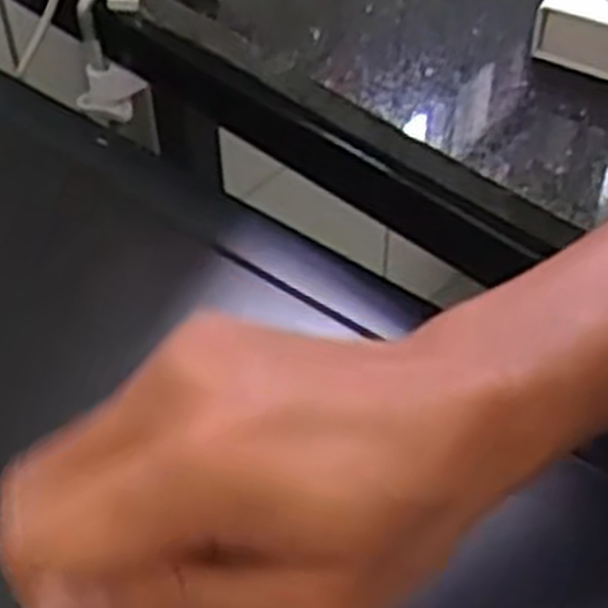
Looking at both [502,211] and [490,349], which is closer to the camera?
[490,349]

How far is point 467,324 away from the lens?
323 millimetres

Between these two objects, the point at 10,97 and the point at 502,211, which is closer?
the point at 502,211

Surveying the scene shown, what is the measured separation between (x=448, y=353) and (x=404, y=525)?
0.203 ft

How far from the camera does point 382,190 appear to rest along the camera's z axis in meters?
0.472

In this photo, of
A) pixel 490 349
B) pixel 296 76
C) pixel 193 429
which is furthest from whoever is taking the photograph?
pixel 296 76

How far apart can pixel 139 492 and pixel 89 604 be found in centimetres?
2.9

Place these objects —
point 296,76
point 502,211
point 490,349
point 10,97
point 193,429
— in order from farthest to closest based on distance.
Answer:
point 10,97, point 296,76, point 502,211, point 490,349, point 193,429

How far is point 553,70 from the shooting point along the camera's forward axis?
18.75 inches

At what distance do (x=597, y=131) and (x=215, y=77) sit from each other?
186 millimetres

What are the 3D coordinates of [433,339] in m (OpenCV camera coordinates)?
(0.040, 0.011, 0.321)

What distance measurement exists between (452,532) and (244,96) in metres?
0.283

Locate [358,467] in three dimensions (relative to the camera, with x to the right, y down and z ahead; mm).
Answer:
(14, 41, 269)

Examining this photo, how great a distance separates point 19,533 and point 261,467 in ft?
0.203

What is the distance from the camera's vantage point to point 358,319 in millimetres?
475

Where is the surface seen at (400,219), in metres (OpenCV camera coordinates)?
(0.043, -0.038, 0.473)

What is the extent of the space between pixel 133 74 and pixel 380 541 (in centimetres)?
36.3

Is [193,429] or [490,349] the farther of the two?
[490,349]

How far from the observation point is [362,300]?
1.579 feet

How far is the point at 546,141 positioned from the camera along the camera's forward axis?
1.452 ft

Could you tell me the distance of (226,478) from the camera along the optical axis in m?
0.258

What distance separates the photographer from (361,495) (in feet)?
0.876

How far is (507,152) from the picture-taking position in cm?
43.8
